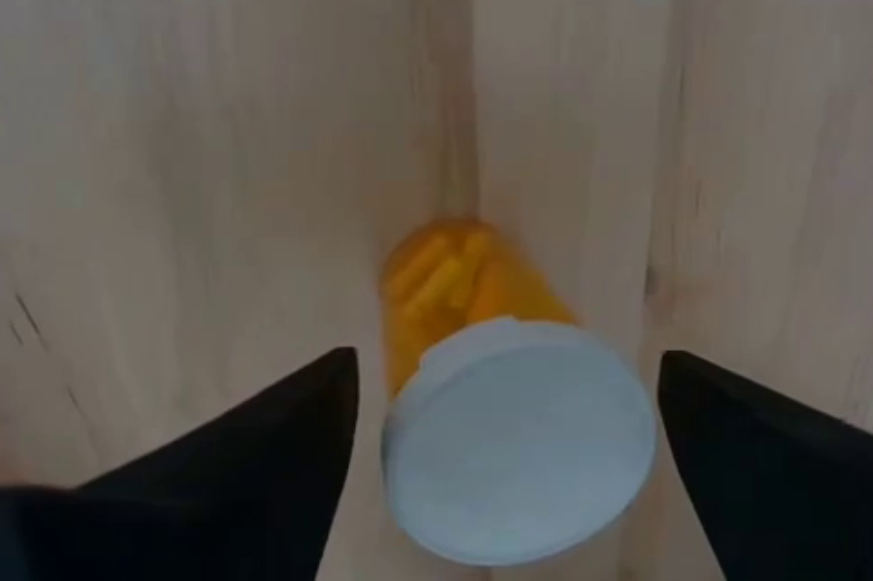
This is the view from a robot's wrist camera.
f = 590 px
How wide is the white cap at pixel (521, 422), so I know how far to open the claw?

44mm

